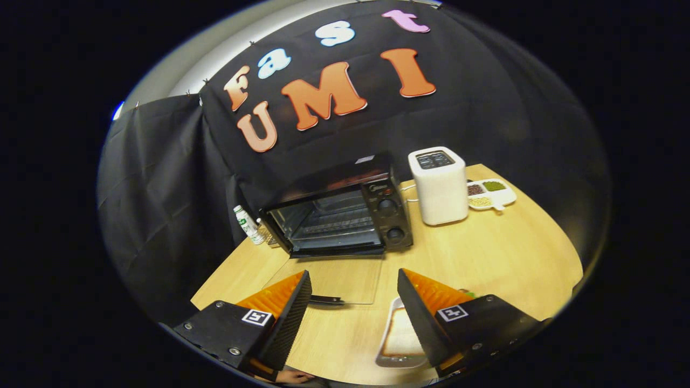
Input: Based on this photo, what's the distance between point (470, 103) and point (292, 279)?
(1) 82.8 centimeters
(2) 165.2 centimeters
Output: (1)
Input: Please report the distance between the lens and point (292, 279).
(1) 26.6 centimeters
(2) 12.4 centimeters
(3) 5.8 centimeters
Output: (2)
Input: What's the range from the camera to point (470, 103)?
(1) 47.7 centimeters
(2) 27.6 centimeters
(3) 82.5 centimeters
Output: (1)
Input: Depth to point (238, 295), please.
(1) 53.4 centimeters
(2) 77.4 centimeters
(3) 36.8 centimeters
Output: (3)
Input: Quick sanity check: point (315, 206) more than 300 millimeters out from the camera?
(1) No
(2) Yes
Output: (2)
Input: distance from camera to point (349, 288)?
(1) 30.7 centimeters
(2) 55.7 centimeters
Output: (1)
